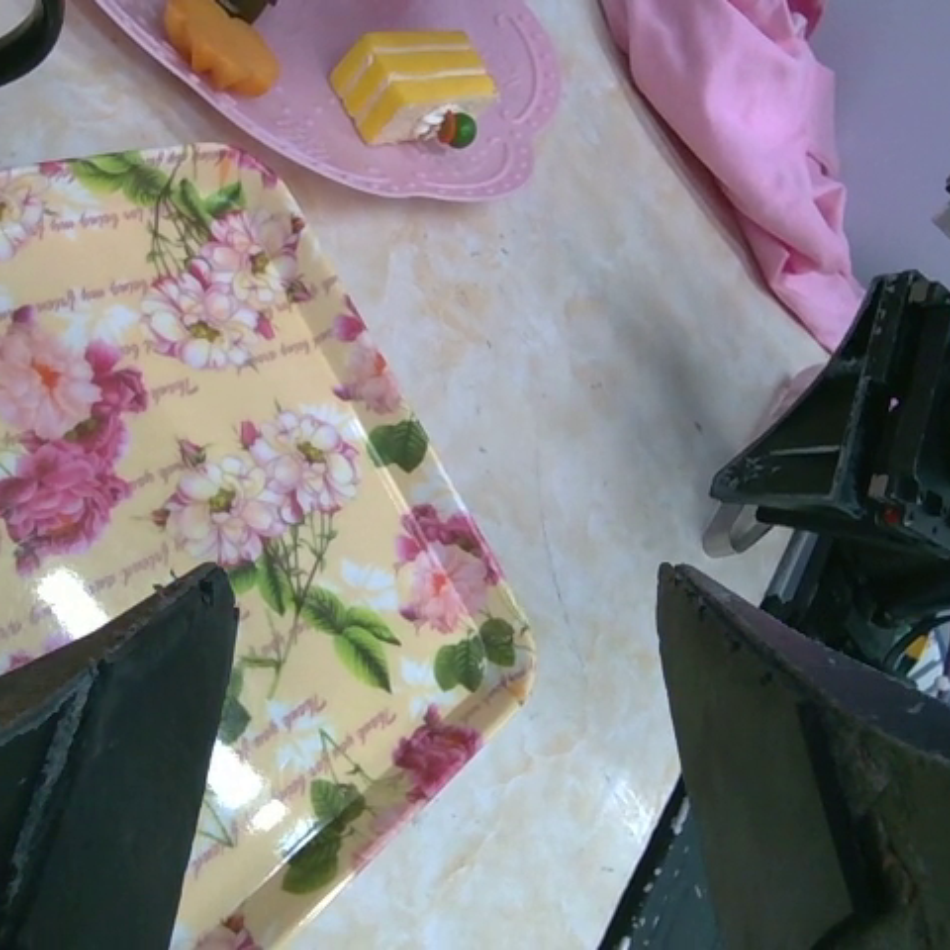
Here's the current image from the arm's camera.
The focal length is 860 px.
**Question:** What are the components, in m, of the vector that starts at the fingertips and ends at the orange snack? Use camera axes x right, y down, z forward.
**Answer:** (-0.078, -0.169, 0.143)

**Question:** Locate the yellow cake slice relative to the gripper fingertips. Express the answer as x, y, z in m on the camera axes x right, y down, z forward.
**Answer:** (-0.014, -0.173, 0.183)

